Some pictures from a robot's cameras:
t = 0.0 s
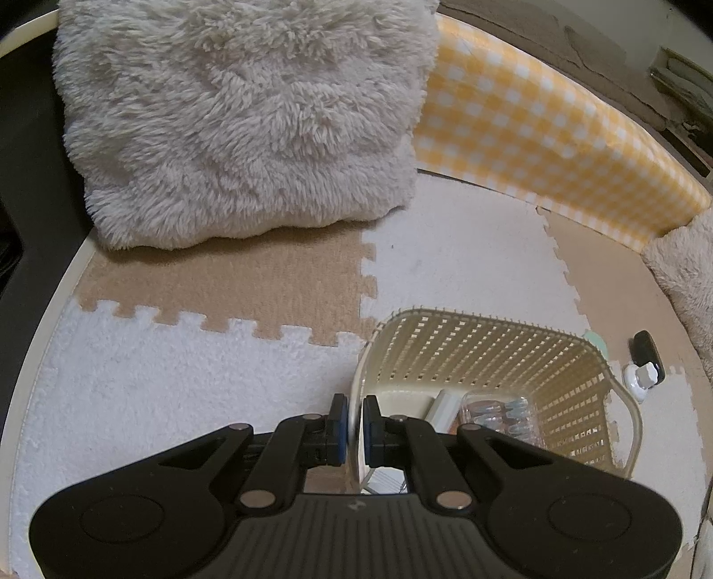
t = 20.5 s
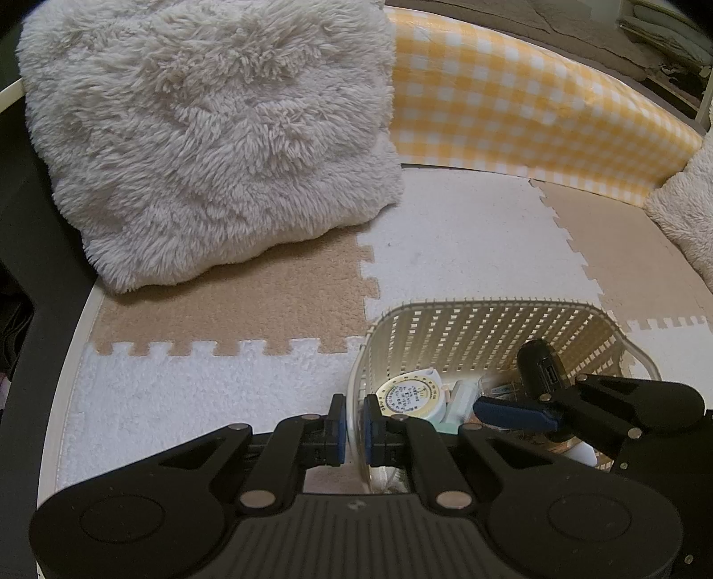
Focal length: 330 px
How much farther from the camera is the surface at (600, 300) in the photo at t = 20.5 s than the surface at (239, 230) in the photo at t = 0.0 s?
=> 0.046 m.
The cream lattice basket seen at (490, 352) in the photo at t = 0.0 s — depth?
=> 0.223 m.
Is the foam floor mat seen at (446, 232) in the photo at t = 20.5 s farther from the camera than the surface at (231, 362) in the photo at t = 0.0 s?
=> Yes.
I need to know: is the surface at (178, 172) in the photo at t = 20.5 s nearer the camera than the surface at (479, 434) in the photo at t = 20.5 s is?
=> No.
